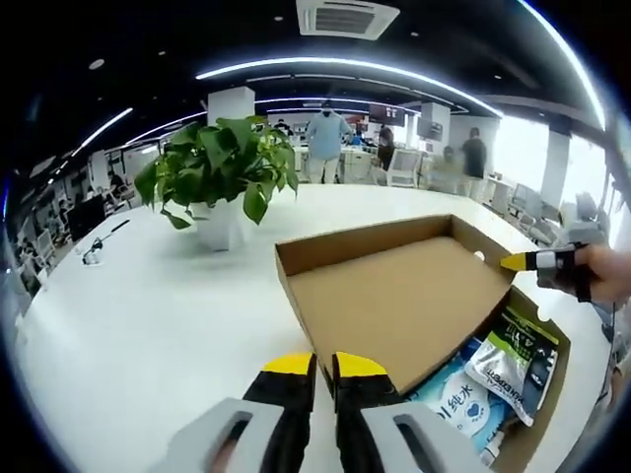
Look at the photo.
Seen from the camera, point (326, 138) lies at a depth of 225.9 cm.
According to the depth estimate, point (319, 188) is 85.7 cm from the camera.
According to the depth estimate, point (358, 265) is 23.3 cm from the camera.
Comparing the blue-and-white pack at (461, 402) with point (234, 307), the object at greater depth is point (234, 307).
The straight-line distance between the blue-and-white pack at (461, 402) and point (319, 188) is 85.9 cm.
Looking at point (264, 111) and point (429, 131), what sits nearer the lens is point (429, 131).
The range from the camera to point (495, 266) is 23.0 cm.
